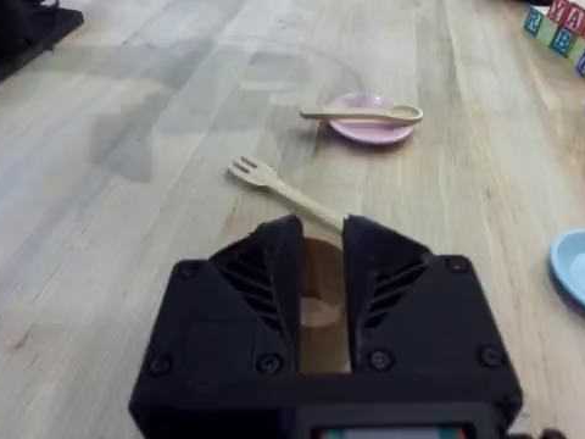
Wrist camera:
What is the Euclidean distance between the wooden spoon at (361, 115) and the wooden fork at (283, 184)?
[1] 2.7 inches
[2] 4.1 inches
2
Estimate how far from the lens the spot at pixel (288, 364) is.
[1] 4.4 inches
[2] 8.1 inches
1
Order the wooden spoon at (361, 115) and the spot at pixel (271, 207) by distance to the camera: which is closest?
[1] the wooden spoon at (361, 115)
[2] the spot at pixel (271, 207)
2
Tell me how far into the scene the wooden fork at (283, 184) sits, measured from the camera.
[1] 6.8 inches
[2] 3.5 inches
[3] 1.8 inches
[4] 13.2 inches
4
